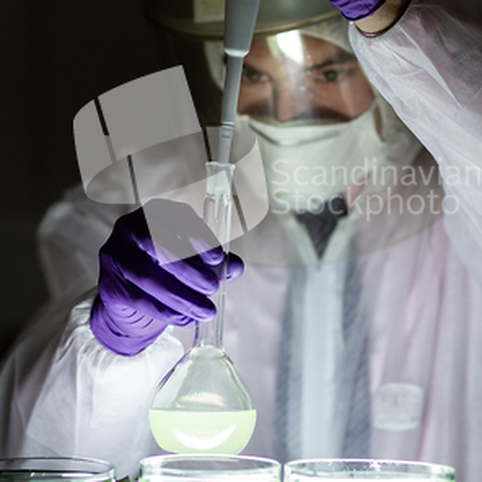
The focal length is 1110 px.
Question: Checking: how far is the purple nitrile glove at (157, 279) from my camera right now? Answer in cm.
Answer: Roughly 70.6 centimeters.

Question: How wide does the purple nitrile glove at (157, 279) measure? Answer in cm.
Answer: Roughly 10.2 centimeters.

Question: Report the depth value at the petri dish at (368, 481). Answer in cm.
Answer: Roughly 57.3 centimeters.

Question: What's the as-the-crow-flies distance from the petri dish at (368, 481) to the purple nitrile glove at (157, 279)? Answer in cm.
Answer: Roughly 20.2 centimeters.

